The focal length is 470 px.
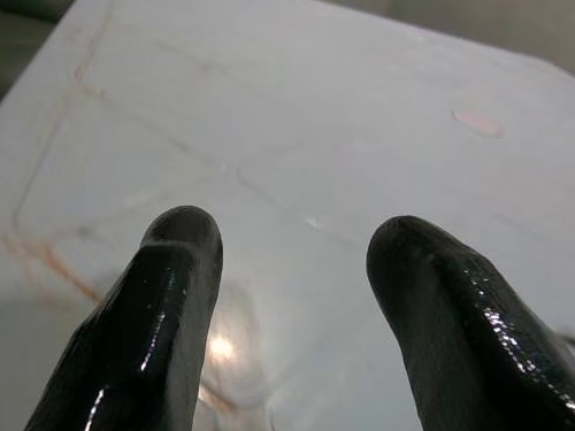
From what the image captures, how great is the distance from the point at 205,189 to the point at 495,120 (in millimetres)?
363

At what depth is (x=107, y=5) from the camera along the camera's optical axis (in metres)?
0.42

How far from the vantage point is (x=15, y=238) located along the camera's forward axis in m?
0.17

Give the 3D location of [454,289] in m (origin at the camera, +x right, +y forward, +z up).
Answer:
(0.026, 0.073, -0.011)

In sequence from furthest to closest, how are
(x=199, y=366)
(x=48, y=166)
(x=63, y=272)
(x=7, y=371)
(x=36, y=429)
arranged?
1. (x=48, y=166)
2. (x=63, y=272)
3. (x=7, y=371)
4. (x=199, y=366)
5. (x=36, y=429)

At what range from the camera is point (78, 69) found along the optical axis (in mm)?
298

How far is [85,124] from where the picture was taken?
0.25m

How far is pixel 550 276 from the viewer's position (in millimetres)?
271

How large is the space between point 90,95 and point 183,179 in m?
0.10

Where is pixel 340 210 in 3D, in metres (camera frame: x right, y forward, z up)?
(0.030, 0.260, 0.003)

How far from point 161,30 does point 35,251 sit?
0.30 meters

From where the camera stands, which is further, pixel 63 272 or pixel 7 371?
pixel 63 272

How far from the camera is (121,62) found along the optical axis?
0.33 metres

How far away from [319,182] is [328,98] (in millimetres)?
140

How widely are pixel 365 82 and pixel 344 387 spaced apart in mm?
349

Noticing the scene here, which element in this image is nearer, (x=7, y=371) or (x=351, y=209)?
(x=7, y=371)

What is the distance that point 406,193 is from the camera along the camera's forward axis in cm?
29.8

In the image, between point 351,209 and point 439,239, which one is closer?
point 439,239

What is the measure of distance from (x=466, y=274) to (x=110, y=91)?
0.27 meters

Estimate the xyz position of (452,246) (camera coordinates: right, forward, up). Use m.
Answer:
(0.029, 0.083, -0.005)

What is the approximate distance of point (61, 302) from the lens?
0.522 feet

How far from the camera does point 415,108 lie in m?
0.44

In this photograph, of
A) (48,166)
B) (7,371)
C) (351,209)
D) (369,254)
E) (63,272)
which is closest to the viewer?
(369,254)
